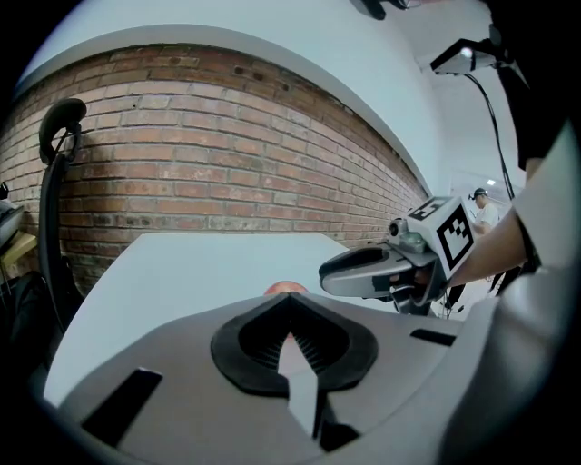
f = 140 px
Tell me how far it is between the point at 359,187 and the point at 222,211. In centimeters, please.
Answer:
roughly 77.7 centimeters
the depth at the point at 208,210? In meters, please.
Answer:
roughly 0.452 meters
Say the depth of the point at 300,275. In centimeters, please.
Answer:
roughly 36.9 centimeters
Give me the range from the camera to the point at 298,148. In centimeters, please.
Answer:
roughly 52.8 centimeters
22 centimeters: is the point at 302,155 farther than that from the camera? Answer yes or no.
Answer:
yes
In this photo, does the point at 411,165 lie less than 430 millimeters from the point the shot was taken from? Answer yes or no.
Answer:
no
